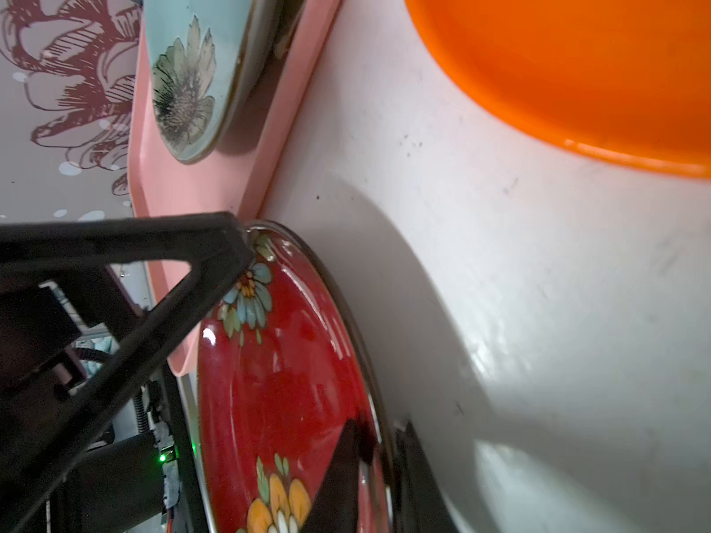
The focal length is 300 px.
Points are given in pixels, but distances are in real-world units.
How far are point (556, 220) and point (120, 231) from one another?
0.351 feet

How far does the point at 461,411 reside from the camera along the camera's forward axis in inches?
3.25

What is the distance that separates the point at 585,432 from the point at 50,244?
0.420ft

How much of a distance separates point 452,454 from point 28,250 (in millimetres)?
117

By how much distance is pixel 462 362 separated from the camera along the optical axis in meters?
0.08

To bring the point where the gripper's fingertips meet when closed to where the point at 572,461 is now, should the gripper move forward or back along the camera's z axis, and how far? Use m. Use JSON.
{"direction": "back", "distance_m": 0.032}

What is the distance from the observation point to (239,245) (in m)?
0.10

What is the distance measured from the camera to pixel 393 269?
98 mm

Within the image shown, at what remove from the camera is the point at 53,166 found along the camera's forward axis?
0.37 meters

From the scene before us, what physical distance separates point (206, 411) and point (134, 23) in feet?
1.14

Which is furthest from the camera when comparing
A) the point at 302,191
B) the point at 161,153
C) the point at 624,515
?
the point at 161,153

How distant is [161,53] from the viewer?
220 mm

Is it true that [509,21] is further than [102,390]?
No

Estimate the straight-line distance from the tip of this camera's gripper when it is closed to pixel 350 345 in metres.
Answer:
0.03

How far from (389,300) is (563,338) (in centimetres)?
5.1

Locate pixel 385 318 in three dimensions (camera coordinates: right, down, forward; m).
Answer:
(0.011, 0.017, 0.102)

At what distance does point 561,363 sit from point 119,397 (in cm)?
11.1

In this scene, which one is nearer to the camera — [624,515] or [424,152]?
[624,515]

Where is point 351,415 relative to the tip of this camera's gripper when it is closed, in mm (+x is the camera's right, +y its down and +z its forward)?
(-9, -2, 8)

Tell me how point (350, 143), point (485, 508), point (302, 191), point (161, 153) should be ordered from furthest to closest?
1. point (161, 153)
2. point (302, 191)
3. point (350, 143)
4. point (485, 508)

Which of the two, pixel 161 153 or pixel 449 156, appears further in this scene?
pixel 161 153

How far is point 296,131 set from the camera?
0.14 meters

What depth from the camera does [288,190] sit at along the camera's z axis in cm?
14.4

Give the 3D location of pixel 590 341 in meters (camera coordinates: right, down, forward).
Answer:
(0.050, 0.015, 0.059)

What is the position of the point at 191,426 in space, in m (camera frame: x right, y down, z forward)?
(-0.136, 0.125, 0.263)

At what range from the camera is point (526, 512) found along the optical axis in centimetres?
7.0

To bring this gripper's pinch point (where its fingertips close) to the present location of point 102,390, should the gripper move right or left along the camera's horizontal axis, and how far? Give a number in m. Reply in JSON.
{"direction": "left", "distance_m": 0.073}
